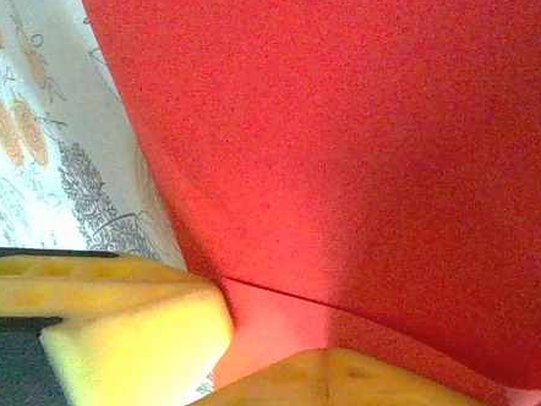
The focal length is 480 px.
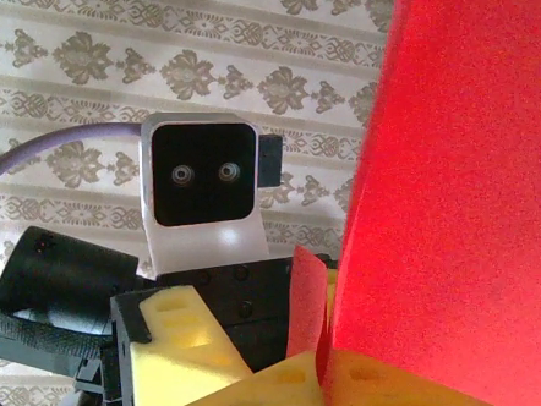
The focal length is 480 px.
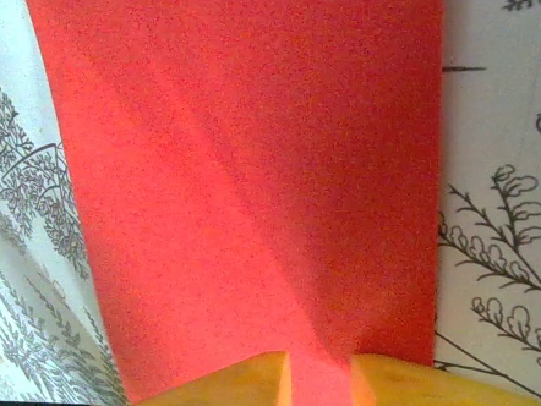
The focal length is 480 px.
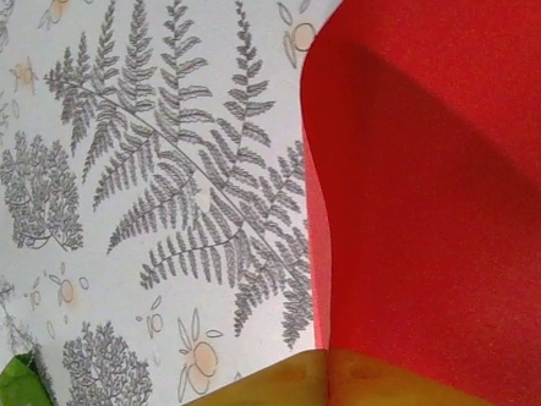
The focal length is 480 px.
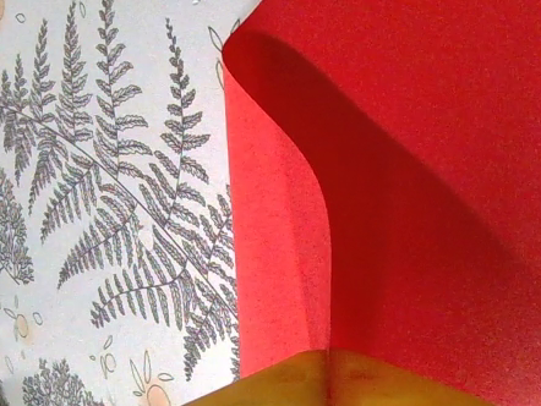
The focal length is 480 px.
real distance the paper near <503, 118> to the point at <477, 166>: 0.9 cm.
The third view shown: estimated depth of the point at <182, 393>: 7.6 cm.
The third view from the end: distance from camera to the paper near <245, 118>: 8.1 cm.
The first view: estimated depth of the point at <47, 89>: 16.0 cm.
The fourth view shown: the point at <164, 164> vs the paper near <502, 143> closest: The paper near <502, 143>.
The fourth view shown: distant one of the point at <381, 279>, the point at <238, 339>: The point at <238, 339>.
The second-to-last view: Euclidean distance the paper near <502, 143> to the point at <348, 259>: 4.3 cm.
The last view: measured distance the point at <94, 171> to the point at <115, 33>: 4.3 cm.
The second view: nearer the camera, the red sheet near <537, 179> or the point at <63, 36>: The red sheet near <537, 179>.
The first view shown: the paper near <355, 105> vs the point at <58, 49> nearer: The paper near <355, 105>.
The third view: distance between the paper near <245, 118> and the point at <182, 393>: 4.5 cm.
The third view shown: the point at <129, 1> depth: 9.0 cm.
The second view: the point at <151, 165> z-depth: 18.8 cm.
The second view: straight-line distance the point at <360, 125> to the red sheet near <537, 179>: 61.8 cm.
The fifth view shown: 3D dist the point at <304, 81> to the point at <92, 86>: 8.3 cm.
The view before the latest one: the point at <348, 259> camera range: 11.2 cm.
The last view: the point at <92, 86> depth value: 15.3 cm.
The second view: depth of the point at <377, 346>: 11.2 cm.
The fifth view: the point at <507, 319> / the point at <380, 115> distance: 4.3 cm.
